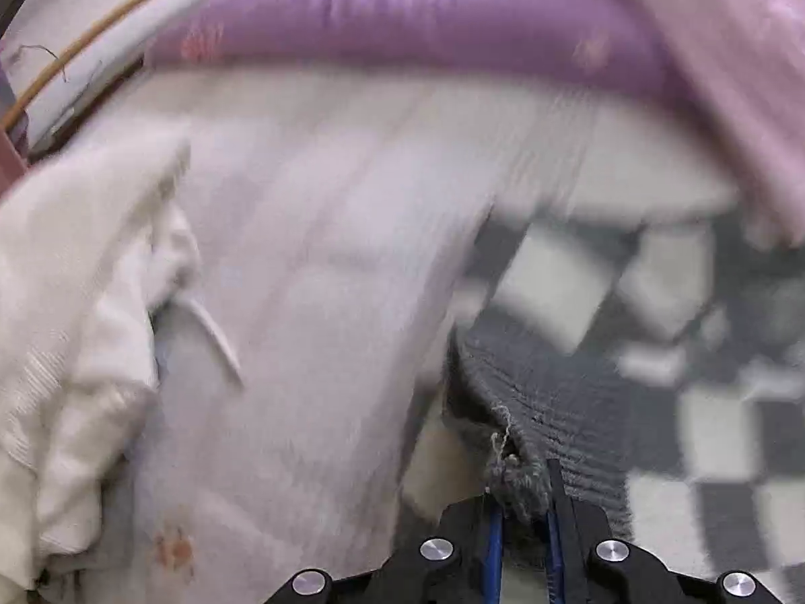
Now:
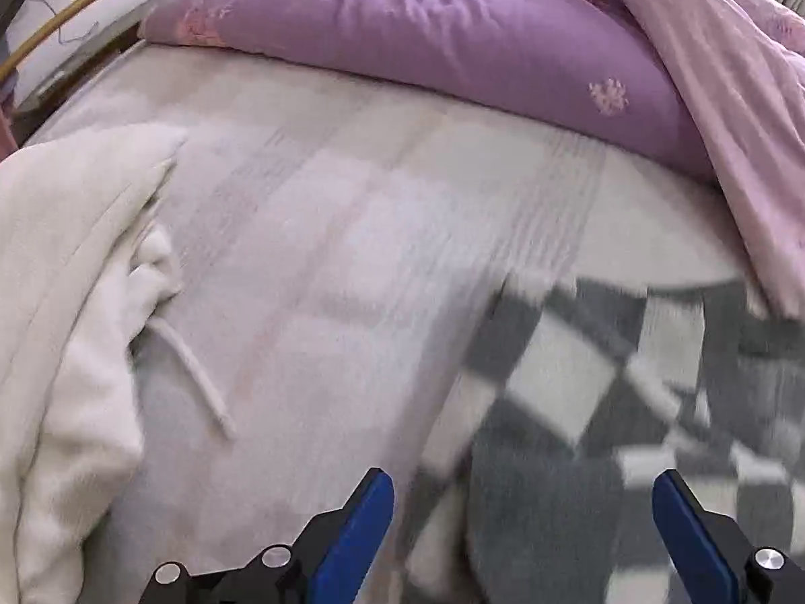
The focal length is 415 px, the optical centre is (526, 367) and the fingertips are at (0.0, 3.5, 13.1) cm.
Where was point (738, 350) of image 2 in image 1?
[747, 274]
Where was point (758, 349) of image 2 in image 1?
[766, 274]
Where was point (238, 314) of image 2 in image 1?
[250, 280]
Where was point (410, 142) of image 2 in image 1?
[405, 115]
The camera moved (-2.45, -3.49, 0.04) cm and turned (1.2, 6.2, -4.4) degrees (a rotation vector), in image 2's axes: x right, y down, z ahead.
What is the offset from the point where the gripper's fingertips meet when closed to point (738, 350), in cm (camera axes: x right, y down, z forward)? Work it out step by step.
Same point in image 1: (747, 274)
Lens distortion: too large to triangulate
Estimated depth ≈ 26.8 cm
Right of the camera ≈ 15.1 cm
Down from the camera ≈ -1.2 cm
From the fingertips = (right, down, depth) - fingertips = (15.1, -1.2, 26.8) - (0.0, 3.5, 13.1) = (15.1, -4.7, 13.7) cm
Between the fingers? no
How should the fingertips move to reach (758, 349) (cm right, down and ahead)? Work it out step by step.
Same point in image 1: (766, 274)
Lens distortion: too large to triangulate
Estimated depth ≈ 27.7 cm
Right of the camera ≈ 17.5 cm
Down from the camera ≈ -1.3 cm
From the fingertips = (right, down, depth) - fingertips = (17.5, -1.3, 27.7) - (0.0, 3.5, 13.1) = (17.5, -4.8, 14.6) cm
Between the fingers? no
